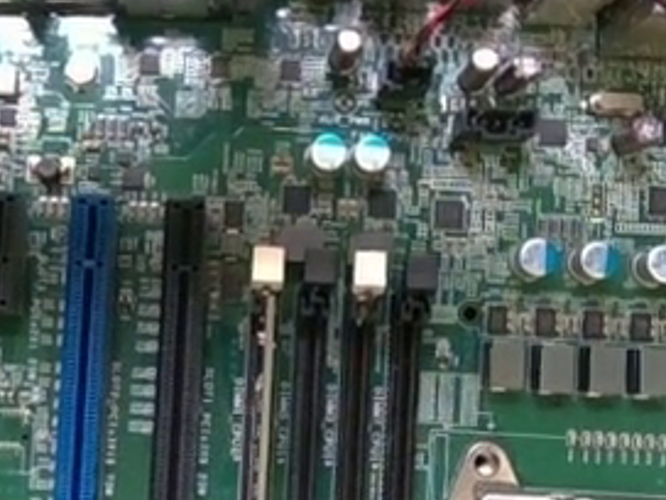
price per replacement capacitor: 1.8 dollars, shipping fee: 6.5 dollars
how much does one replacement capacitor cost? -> 1.8 dollars
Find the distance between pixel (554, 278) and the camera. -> Around 22.1 centimeters.
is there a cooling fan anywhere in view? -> no, i don't see a fan in the photo.
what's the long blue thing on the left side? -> it's a blue expansion card slot.
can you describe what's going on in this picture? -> it's a close-up view of a green computer circuit board packed with small electronic parts. long slots run up from the bottom, including a blue one on the left and some narrower ones with white and black latches near the middle. there are also round capacitors and a few connectors scattered around the top and right.
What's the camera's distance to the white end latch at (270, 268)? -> Around 19.6 centimeters.
